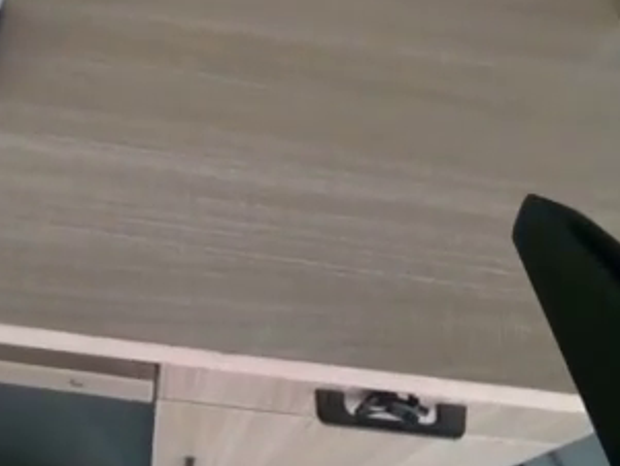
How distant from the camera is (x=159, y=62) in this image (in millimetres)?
487

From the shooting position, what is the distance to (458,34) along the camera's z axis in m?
0.58

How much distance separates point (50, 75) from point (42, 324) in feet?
0.62

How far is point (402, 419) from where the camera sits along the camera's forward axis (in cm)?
46.3

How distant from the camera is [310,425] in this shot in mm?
561

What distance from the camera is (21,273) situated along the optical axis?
378 millimetres

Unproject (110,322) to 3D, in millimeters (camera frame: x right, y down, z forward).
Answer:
(-115, 52, 377)

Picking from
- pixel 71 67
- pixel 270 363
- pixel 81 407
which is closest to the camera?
pixel 270 363

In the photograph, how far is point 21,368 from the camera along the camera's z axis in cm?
47.1

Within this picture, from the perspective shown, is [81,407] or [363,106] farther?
[81,407]

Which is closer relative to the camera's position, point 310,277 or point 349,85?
point 310,277

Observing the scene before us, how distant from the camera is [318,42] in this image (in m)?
0.54

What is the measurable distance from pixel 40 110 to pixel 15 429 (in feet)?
2.36

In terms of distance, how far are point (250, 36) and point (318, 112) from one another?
85mm

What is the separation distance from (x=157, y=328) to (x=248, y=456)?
0.33 m

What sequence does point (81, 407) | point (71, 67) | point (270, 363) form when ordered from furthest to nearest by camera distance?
point (81, 407), point (71, 67), point (270, 363)

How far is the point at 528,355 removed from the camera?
43.7cm

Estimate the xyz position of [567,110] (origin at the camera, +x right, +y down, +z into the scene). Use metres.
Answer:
(0.194, -0.094, 0.563)

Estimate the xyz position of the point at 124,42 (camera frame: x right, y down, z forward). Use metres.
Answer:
(-0.136, -0.141, 0.489)

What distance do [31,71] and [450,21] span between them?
0.34m

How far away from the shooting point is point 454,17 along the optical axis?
1.934 feet

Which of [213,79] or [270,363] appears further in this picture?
[213,79]

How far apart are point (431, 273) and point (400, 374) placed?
0.07 metres
